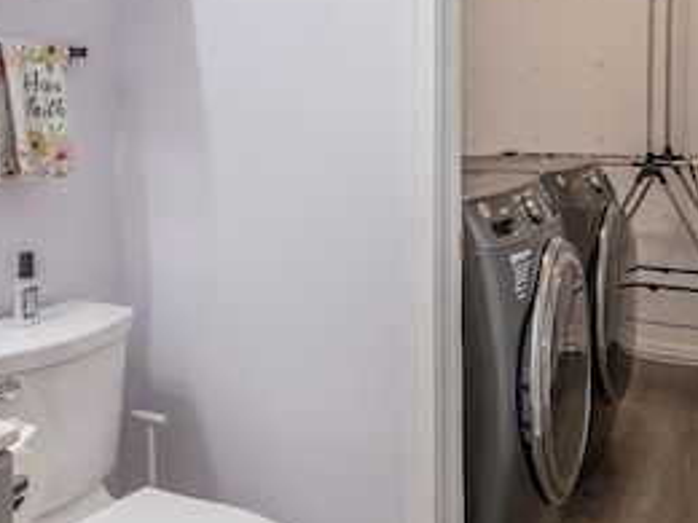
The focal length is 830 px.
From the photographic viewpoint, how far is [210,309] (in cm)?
187

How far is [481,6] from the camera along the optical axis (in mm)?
4369

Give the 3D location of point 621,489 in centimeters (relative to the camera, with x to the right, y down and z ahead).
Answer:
(81, 69, 285)

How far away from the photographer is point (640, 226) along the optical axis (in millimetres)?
4208

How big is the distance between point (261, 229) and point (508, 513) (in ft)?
2.62

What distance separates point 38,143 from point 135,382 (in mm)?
685

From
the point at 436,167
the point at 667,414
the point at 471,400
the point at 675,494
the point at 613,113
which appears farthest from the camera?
the point at 613,113

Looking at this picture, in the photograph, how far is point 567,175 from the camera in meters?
2.52

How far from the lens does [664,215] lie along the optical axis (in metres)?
4.16

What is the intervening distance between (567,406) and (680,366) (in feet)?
7.57

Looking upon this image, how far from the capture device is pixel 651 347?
170 inches

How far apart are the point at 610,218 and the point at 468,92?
1.94 metres

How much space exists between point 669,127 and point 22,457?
3590mm

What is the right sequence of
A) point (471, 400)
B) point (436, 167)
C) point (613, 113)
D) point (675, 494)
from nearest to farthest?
point (436, 167) < point (471, 400) < point (675, 494) < point (613, 113)

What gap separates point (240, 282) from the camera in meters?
1.82

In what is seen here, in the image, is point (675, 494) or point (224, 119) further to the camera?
point (675, 494)

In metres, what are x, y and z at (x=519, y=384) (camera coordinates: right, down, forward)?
(0.34, 0.25, 1.86)

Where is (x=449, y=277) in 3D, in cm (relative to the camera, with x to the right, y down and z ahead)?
(18, 2, 162)

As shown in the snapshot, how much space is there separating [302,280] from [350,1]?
57 cm

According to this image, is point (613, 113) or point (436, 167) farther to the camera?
point (613, 113)

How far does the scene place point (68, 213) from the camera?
70.5 inches

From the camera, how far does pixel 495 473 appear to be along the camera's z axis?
73.8 inches

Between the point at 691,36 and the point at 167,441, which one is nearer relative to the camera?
the point at 167,441
